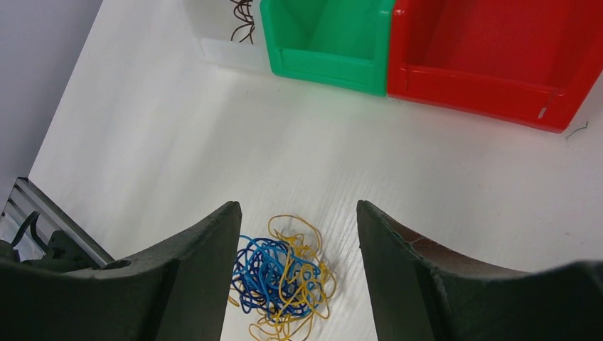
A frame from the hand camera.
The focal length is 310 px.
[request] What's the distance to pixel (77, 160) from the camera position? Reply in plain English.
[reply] The range from the camera to pixel (77, 160) is 506 mm.
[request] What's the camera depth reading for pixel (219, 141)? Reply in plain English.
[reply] Pixel (219, 141) has a depth from the camera of 367 mm.
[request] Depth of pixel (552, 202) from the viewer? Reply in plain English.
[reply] Measured from the camera, pixel (552, 202) is 210 mm away.
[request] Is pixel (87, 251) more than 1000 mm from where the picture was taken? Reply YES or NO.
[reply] NO
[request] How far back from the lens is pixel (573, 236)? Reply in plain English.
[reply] From the lens, pixel (573, 236) is about 202 mm away.
